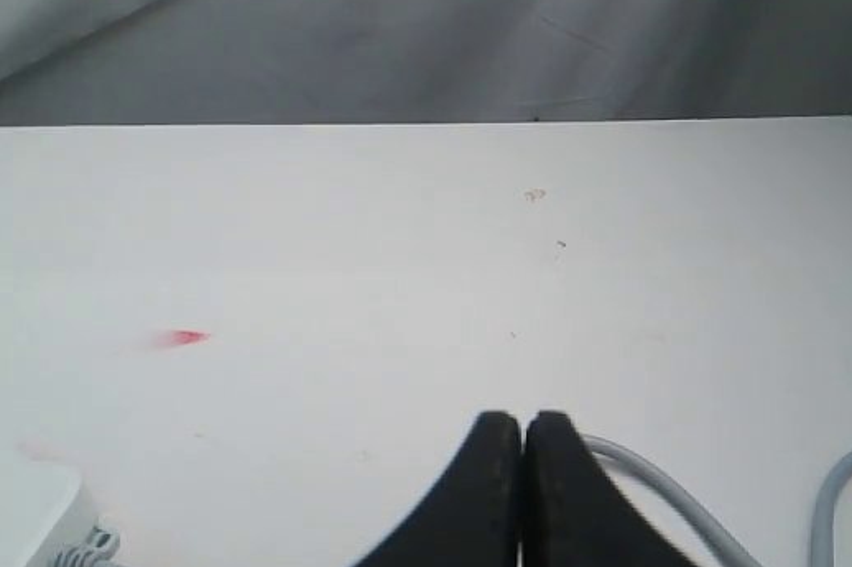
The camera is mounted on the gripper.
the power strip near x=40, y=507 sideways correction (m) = left 0.171
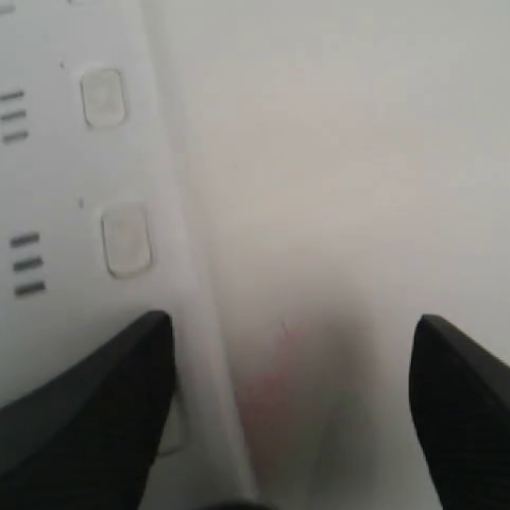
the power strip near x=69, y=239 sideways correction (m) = left 0.057
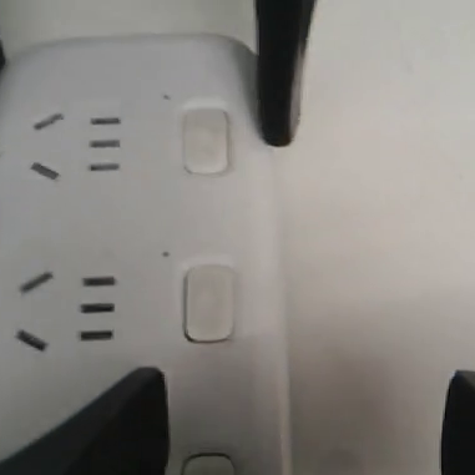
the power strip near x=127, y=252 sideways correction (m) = left 0.042
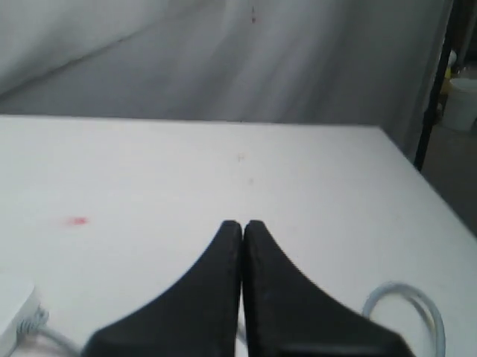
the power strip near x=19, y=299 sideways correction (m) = left 0.176
